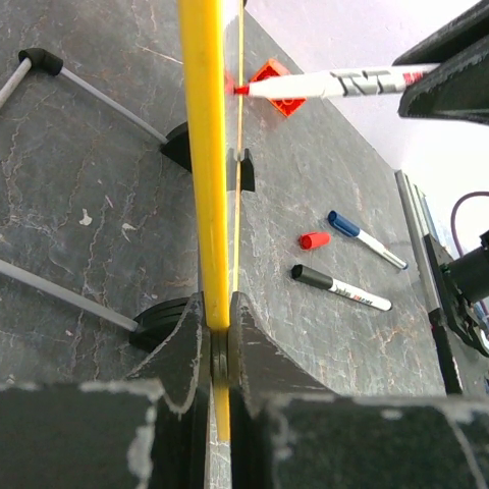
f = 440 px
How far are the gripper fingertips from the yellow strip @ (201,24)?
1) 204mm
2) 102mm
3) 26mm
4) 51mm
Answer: 2)
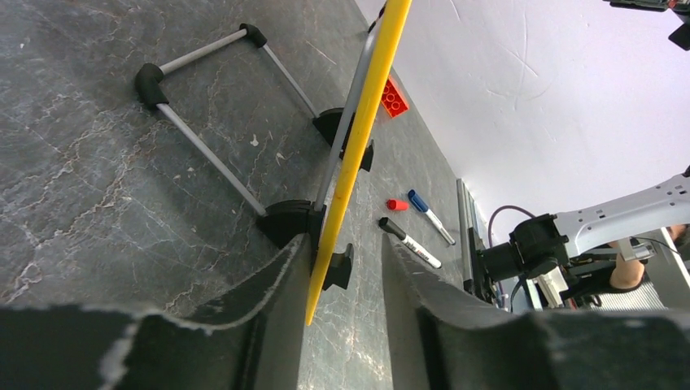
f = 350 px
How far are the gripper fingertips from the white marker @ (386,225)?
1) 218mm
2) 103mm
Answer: 1)
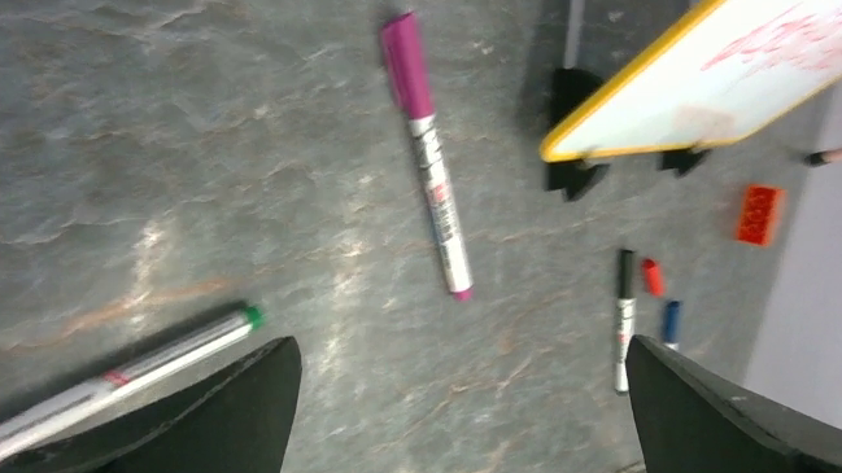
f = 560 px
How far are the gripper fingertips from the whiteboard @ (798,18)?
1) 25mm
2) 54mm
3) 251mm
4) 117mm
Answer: 3)
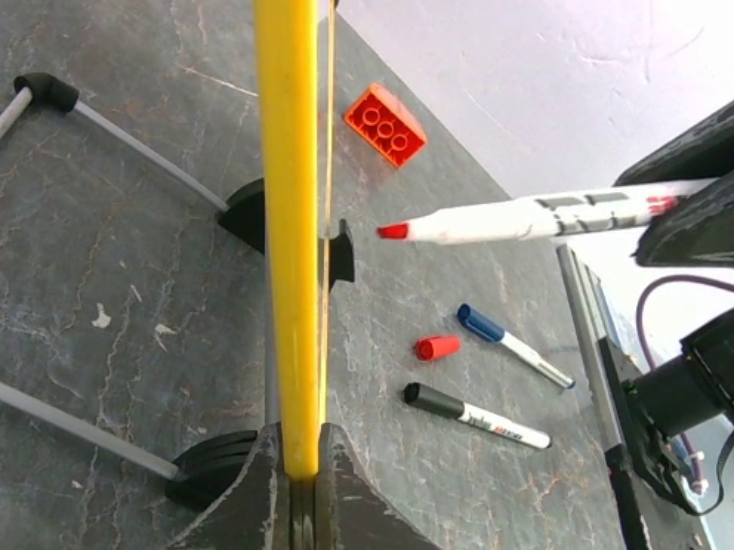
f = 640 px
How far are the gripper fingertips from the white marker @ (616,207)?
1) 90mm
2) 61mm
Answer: 1)
